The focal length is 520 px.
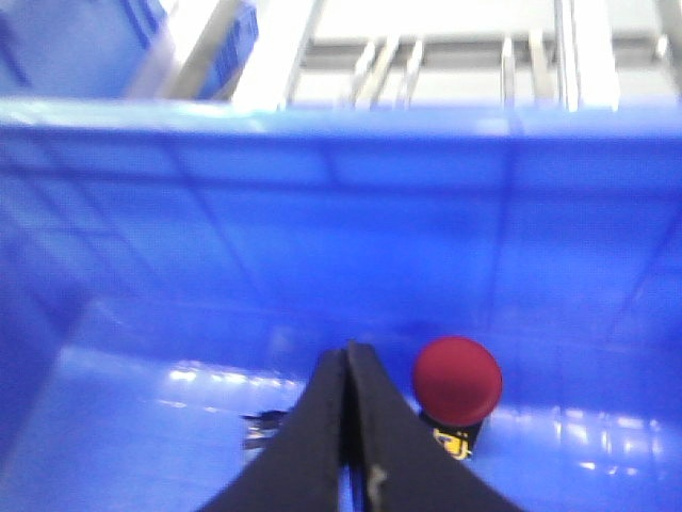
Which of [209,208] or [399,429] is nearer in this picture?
[399,429]

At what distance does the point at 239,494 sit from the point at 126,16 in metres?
0.522

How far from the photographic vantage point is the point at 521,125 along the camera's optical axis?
179 millimetres

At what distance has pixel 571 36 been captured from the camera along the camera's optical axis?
1.552ft

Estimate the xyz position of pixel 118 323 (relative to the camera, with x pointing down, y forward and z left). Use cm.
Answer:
(5.2, 34.5, 14.9)

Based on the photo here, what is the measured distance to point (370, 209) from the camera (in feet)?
0.741

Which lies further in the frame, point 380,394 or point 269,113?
point 269,113

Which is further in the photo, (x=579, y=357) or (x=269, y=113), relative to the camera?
(x=579, y=357)

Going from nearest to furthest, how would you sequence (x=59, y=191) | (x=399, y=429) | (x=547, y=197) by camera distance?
(x=399, y=429) → (x=547, y=197) → (x=59, y=191)

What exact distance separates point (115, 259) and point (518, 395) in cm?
24.3

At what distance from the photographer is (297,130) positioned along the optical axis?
7.77 inches

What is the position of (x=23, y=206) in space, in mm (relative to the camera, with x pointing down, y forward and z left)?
(-20, 282, 172)

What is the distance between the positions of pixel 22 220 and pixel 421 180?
8.95 inches

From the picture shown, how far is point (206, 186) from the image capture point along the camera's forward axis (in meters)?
0.235

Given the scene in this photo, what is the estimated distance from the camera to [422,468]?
0.230ft

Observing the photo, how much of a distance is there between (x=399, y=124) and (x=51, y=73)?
327mm

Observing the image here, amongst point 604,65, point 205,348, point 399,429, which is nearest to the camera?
point 399,429

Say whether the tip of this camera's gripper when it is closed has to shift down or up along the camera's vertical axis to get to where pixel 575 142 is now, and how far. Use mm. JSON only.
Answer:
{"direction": "up", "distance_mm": 66}

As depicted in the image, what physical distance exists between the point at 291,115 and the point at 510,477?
20.4 cm

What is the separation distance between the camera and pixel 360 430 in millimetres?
84

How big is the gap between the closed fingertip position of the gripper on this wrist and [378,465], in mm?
46

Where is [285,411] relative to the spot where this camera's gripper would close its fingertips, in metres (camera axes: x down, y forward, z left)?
(0.063, 0.180, 0.035)

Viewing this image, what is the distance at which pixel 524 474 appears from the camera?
0.261 meters

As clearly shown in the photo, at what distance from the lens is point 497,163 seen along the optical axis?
0.620 ft

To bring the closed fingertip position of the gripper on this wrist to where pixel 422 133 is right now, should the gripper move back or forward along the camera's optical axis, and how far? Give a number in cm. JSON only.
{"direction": "forward", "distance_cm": 6.9}

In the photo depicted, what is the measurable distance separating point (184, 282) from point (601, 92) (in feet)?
1.137

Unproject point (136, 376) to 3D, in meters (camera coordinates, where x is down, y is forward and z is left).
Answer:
(0.081, 0.323, 0.128)
